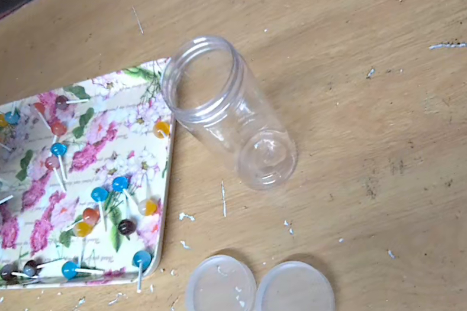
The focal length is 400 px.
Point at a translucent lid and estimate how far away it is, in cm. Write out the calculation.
Position in the image: (295, 294)
Opposite edges: (255, 304), (334, 304)
Size in the image = 334 - 255 = 79 px
Physical size: about 5.7 cm
Depth = focal length * physical size / size in the image = 400 * 5.7 / 79 = 28.9 cm
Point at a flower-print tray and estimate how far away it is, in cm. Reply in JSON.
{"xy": [109, 116], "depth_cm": 42.7}
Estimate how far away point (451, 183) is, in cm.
26.9
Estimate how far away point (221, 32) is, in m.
0.406
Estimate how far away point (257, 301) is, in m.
0.293
